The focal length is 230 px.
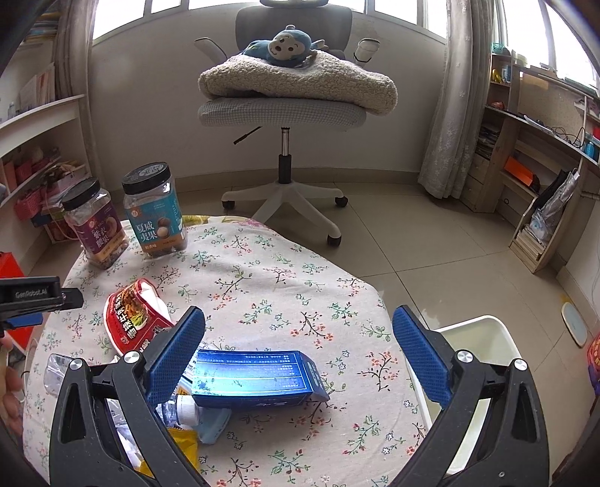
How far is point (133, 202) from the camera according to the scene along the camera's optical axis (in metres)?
0.303

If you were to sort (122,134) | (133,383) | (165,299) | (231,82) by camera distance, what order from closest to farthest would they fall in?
(133,383), (165,299), (231,82), (122,134)

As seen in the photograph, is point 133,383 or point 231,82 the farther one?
point 231,82

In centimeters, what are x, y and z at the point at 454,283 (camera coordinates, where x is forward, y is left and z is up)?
(72.0, -57.9, -14.3)

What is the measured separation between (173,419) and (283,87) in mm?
644

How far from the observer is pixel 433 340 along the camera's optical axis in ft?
0.251

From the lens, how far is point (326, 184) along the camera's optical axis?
1.299 meters

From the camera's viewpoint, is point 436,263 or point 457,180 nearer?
point 436,263

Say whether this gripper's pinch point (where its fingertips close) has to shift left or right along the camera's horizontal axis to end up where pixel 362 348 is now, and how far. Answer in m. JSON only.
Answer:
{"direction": "right", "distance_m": 0.079}

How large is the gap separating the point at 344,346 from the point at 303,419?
10.8 cm

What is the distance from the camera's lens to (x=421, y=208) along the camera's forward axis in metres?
1.140

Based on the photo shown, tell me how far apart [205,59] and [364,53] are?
764mm

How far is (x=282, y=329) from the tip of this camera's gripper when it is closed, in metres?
0.178

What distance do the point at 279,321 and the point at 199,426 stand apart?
17.5 cm

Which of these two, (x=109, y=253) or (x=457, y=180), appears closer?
(x=109, y=253)

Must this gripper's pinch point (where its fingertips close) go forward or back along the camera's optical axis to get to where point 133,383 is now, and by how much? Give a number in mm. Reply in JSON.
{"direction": "back", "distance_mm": 79}

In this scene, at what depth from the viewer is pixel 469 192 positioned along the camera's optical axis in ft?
3.909

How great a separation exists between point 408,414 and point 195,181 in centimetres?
133.4

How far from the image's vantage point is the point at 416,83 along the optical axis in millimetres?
1006

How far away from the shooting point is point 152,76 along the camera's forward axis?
2.450ft

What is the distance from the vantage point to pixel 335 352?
0.867 feet

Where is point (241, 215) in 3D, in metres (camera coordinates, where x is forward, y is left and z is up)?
(0.996, 0.258, 0.130)

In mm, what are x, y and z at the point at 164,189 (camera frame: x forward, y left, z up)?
(326, 224, 92)

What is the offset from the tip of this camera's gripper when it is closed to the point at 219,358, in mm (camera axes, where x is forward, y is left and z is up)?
(59, 76, -70)

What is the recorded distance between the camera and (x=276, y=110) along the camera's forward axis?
504mm

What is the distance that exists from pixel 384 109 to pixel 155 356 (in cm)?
67.4

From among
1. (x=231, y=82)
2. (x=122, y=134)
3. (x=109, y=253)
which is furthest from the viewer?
(x=122, y=134)
